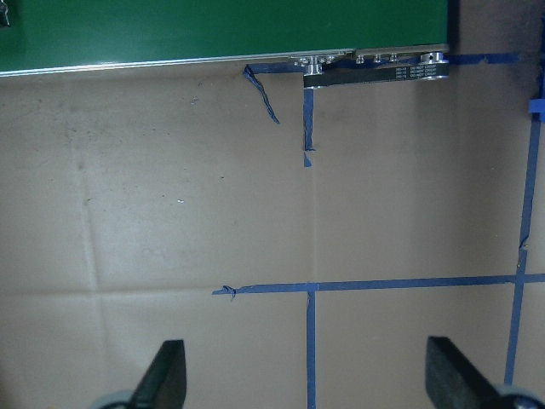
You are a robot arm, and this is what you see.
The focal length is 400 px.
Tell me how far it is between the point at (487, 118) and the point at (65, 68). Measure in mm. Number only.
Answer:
408
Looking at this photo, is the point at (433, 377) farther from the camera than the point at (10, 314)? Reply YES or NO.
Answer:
NO.
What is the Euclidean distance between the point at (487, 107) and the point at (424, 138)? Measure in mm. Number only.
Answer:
71
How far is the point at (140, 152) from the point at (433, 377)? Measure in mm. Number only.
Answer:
364
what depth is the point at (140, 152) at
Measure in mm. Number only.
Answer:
422
